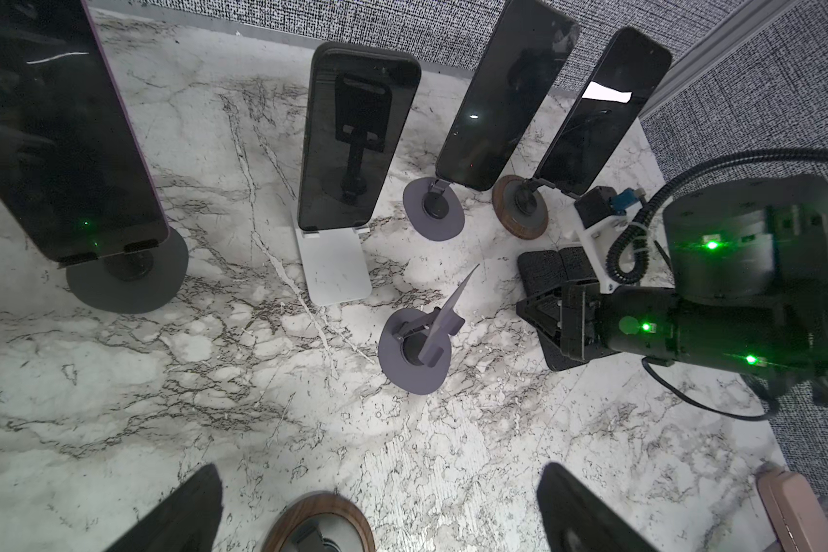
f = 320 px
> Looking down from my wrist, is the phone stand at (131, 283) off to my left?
yes
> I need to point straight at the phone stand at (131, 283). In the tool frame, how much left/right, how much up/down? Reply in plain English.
The in-plane displacement from the gripper axis to the phone stand at (131, 283) amounts to 20.4 centimeters to the left and 2.4 centimeters down.
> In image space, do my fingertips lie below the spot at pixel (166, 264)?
Yes.
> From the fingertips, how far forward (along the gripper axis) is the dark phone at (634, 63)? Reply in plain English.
The dark phone at (634, 63) is 33.1 centimeters ahead.
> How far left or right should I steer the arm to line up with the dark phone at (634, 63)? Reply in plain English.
I'd say 26.4 centimeters to the right.
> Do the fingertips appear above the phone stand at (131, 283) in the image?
No.
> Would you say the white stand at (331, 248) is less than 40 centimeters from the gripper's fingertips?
yes
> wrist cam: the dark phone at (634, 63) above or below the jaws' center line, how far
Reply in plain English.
Jog 14.0 centimeters up.
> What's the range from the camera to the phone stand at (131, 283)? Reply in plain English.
The phone stand at (131, 283) sits about 27.1 centimeters away.
